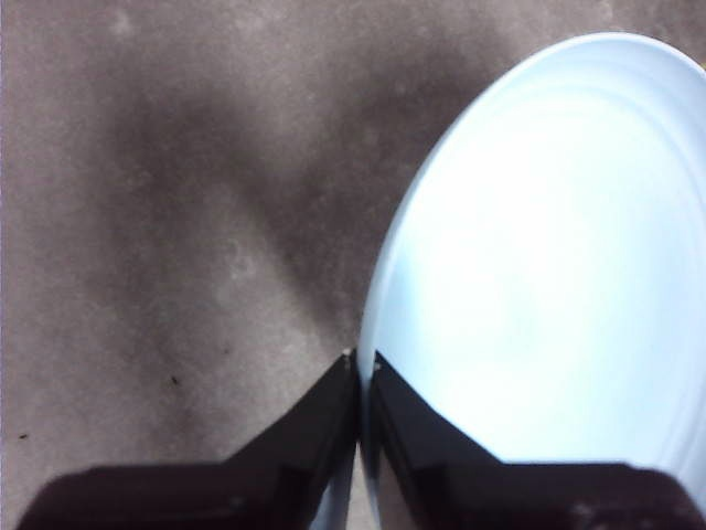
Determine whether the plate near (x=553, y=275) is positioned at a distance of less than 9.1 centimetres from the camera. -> No.
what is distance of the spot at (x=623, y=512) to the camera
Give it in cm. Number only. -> 5.2
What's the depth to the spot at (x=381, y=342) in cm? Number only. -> 14.8
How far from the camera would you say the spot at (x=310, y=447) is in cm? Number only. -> 8.4
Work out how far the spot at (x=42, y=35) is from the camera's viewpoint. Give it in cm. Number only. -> 27.7
